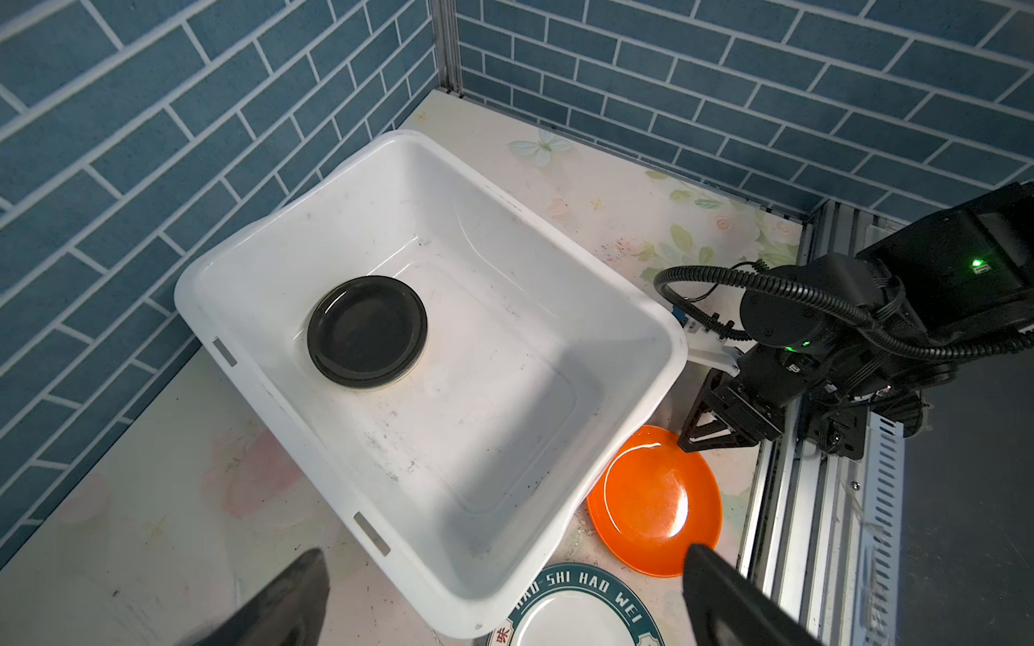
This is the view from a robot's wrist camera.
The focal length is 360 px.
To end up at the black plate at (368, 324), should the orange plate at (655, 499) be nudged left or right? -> Left
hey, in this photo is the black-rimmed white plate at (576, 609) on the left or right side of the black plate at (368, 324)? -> Right
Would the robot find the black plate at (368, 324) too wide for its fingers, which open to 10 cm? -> Yep
